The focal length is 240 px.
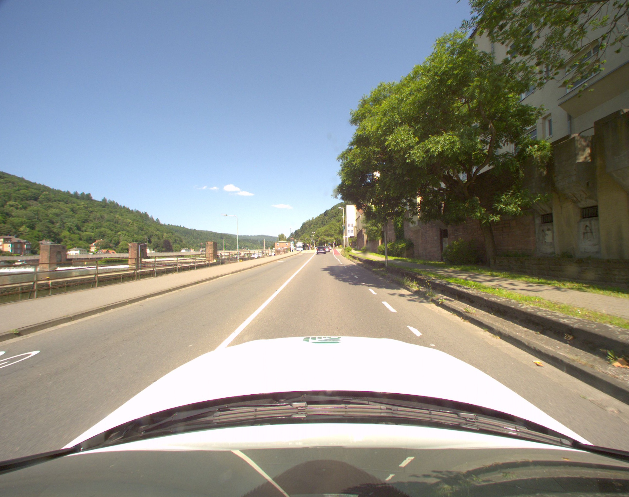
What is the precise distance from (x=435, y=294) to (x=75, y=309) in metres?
9.97

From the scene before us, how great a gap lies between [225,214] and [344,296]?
23.2 m

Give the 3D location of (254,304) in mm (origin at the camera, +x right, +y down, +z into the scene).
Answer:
(-1784, 1568, 6553)

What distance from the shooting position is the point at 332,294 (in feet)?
24.3

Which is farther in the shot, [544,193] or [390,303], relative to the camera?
[544,193]

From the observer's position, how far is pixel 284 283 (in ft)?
32.6

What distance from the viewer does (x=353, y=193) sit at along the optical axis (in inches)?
492

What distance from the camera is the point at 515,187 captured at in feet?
32.2

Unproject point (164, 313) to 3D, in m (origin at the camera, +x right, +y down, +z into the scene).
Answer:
(-4.03, 1.70, 6.12)

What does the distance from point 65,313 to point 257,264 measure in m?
16.8

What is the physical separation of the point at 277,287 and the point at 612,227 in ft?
35.1

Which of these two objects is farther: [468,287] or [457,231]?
[457,231]

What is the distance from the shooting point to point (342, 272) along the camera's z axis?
13453mm

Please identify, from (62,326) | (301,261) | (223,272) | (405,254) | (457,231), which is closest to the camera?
(62,326)

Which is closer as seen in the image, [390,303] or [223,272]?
[390,303]

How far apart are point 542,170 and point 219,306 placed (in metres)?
12.1

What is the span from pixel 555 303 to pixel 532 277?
3.33 metres

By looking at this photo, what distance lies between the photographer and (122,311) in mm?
6607

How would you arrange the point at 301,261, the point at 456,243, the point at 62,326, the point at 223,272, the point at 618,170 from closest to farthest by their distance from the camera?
the point at 62,326 → the point at 618,170 → the point at 456,243 → the point at 223,272 → the point at 301,261

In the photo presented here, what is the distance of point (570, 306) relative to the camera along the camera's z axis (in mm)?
4208

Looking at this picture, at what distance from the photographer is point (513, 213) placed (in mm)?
9399

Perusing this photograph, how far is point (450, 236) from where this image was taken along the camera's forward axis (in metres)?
15.4

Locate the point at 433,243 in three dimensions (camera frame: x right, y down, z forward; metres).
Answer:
(8.73, -0.25, 17.87)
